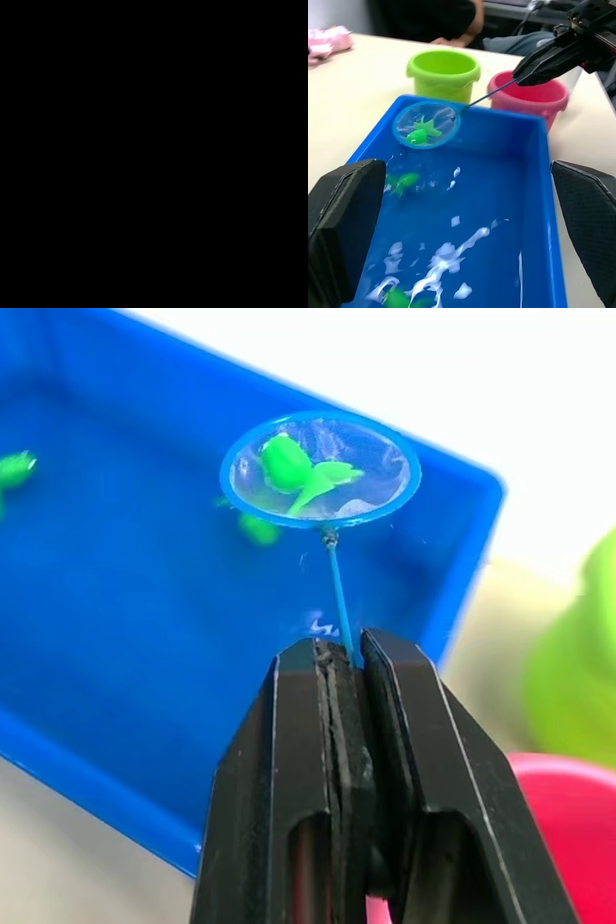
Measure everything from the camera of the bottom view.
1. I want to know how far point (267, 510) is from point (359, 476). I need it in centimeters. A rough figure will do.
It comes to 4cm.
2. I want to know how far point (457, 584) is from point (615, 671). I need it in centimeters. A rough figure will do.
It comes to 6cm.
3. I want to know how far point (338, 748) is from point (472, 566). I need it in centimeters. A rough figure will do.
It comes to 16cm.
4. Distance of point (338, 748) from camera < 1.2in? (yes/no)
No.
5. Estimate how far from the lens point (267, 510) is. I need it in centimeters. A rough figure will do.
It's about 18cm away.
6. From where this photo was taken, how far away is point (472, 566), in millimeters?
Looks like 202mm.
